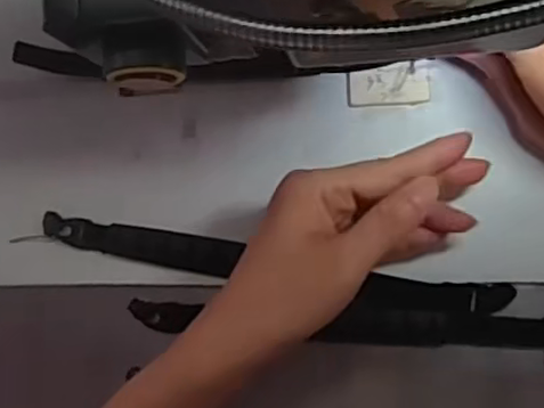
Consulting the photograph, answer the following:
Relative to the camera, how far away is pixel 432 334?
350 millimetres

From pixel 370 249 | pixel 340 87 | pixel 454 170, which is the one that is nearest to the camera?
pixel 370 249

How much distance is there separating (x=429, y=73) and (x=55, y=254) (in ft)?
0.700

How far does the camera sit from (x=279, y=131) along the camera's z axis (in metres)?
0.367

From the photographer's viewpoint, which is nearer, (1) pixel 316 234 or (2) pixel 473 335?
(1) pixel 316 234

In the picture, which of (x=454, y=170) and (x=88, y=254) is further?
(x=88, y=254)

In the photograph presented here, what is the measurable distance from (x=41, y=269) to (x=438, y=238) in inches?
8.09

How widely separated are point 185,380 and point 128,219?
0.105 m

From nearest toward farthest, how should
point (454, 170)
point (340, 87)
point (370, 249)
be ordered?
point (370, 249) → point (454, 170) → point (340, 87)

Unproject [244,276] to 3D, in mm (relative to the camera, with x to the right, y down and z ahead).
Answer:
(-11, 30, 302)

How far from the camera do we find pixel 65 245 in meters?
0.377

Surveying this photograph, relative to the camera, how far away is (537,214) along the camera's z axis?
1.125ft

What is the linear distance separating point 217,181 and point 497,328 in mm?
157

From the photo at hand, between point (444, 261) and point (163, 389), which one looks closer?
point (163, 389)

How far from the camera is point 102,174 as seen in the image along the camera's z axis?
0.379m

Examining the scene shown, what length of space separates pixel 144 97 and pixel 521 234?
0.671 ft

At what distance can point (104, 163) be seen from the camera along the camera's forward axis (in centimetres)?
38.0

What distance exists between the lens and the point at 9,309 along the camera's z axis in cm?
40.0

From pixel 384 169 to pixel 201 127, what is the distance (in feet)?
0.368

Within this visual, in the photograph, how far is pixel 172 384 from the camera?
300 millimetres

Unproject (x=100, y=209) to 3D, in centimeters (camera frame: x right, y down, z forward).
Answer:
(-8.9, 0.3, 37.5)

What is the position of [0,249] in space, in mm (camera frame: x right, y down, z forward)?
(-144, 24, 385)

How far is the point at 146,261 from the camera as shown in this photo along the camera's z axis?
14.70 inches
